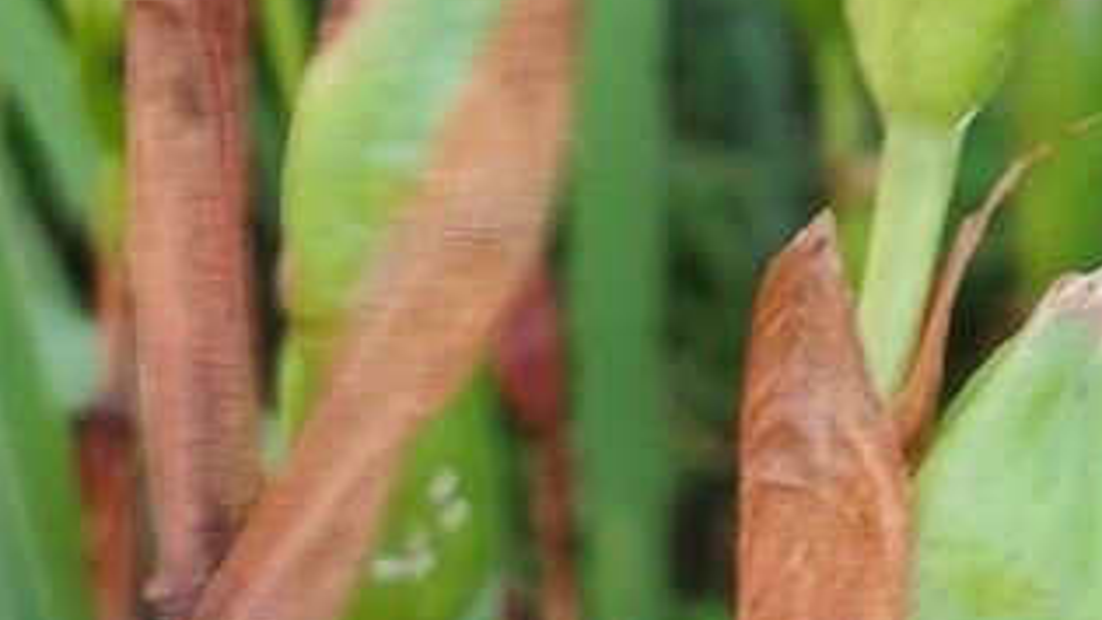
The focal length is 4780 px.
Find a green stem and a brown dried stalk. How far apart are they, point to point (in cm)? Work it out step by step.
Green stem: pixel (904, 246), depth ≈ 26.8 cm
Brown dried stalk: pixel (190, 183), depth ≈ 26.0 cm
Gap across the image ≈ 4.0 cm
Depth gap = 26.8 − 26.0 = 0.8 cm
Distance = √(gap across the image² + depth gap²) = √(4.0² + 0.8²) = 4.1 cm
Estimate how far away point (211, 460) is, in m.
0.26
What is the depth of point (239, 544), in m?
0.26
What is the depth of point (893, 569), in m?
0.26
